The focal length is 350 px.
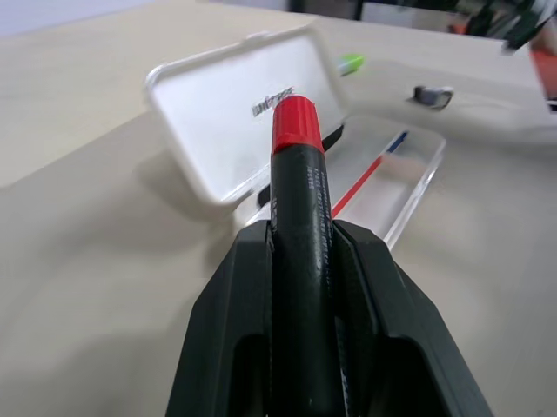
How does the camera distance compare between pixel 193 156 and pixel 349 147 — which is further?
pixel 349 147

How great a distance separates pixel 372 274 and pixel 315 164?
0.166 ft

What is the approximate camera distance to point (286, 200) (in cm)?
9.8

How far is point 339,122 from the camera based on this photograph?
0.999 feet

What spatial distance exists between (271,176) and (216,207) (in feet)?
0.30

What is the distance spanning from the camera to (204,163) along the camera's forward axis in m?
0.19

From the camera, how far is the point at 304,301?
7.4 centimetres

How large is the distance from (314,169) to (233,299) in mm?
56

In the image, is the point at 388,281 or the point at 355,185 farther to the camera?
the point at 355,185

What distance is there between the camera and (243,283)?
6.6 centimetres

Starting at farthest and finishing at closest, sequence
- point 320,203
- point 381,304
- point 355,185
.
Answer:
point 355,185 > point 320,203 > point 381,304

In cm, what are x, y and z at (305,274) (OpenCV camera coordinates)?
(0.6, 1.5, 7.8)

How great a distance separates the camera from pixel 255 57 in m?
0.24

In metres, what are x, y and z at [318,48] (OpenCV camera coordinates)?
(0.035, -0.139, 0.293)

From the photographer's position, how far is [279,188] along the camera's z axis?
10.3cm

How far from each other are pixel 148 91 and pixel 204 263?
97 mm

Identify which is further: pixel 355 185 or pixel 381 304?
pixel 355 185

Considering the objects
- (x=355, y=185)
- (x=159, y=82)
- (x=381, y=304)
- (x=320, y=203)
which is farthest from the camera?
(x=355, y=185)

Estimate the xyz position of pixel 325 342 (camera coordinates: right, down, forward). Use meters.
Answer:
(0.010, 0.027, 0.069)

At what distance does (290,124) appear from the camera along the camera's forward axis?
121 mm

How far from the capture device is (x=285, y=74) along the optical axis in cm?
25.6

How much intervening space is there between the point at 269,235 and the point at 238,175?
12.3 cm
